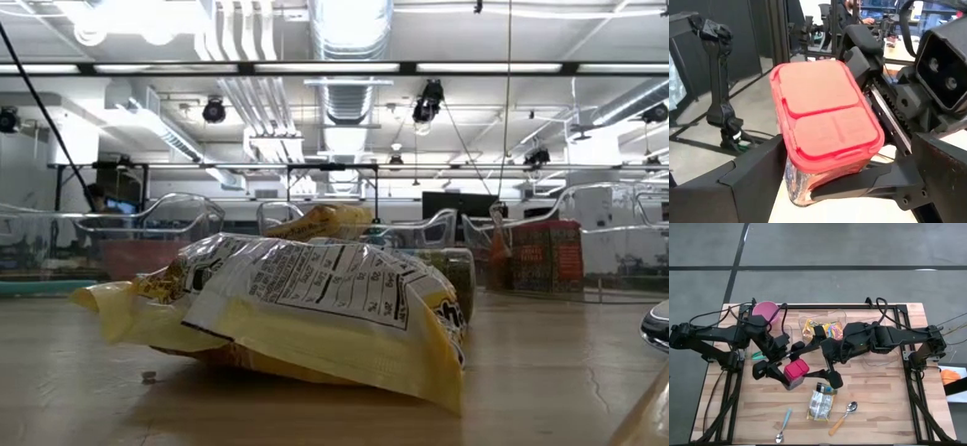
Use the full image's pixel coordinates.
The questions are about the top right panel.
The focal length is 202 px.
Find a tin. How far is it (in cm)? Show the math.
Location: (823, 124)
Edge pixels: (782, 136), (878, 121)
Size in pixels = √((878 − 782)² + (136 − 121)²) = 97 px
Actual size ≈ 4.3 cm
Distance from the camera = focal length × actual size ÷ size in pixels = 202 × 4.3 ÷ 97 = 9.0 cm
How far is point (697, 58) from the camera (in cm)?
239.4
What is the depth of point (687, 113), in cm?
239.6
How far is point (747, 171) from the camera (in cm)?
6.7
